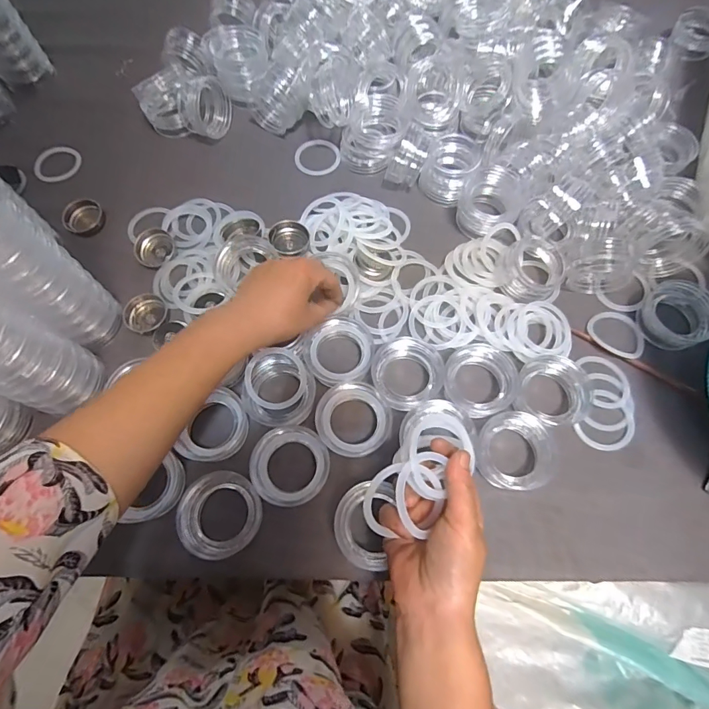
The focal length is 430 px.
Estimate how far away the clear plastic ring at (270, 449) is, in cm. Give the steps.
Opposite edges: (289, 426), (289, 507)
Physical size ≈ 7.3 cm
Apparent size = 507 − 426 = 81 px
Depth = focal length × physical size / apparent size = 430 × 7.3 / 81 = 38.8 cm
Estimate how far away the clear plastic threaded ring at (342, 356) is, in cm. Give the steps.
Opposite edges: (303, 354), (372, 354)
Physical size ≈ 6.8 cm
Apparent size = 372 − 303 = 69 px
Depth = focal length × physical size / apparent size = 430 × 6.8 / 69 = 42.4 cm
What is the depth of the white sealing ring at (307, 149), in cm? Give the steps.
Opposite edges: (293, 158), (341, 158)
Physical size ≈ 6.1 cm
Apparent size = 341 − 293 = 48 px
Depth = focal length × physical size / apparent size = 430 × 6.1 / 48 = 54.6 cm
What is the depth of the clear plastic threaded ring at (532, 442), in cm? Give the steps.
Opposite edges: (514, 410), (514, 491)
Physical size ≈ 7.5 cm
Apparent size = 491 − 410 = 81 px
Depth = focal length × physical size / apparent size = 430 × 7.5 / 81 = 39.8 cm
